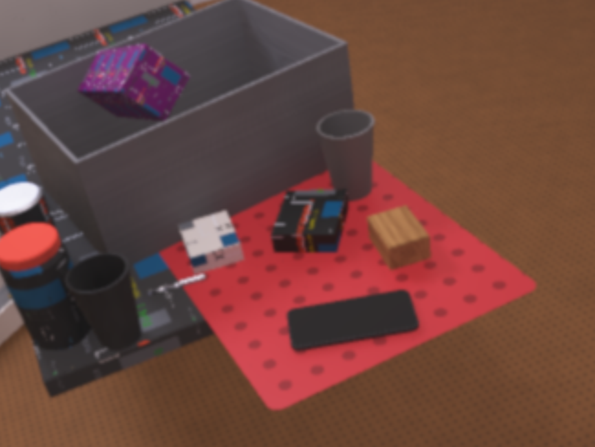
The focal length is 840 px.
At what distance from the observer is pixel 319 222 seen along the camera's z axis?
3.524 feet

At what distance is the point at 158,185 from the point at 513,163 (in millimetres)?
1575

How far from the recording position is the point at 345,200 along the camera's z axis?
111.7cm

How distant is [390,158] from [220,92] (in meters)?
1.215

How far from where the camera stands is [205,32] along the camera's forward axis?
137.0 cm

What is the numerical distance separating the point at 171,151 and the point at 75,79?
296mm

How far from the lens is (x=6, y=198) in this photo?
3.572 feet

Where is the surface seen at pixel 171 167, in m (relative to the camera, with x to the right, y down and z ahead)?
(-0.163, -0.072, 1.086)

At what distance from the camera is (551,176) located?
236.7cm

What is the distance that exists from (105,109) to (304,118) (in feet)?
1.082

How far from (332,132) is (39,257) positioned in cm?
44.0

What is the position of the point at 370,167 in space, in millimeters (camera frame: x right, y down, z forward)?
(96, -72, 1142)

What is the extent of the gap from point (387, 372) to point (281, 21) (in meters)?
0.864

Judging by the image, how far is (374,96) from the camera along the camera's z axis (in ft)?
9.575

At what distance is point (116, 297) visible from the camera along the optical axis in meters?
0.925

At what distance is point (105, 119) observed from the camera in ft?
4.371

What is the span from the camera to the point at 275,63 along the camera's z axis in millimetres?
1355

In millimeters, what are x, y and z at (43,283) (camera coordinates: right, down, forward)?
(-288, 66, 928)
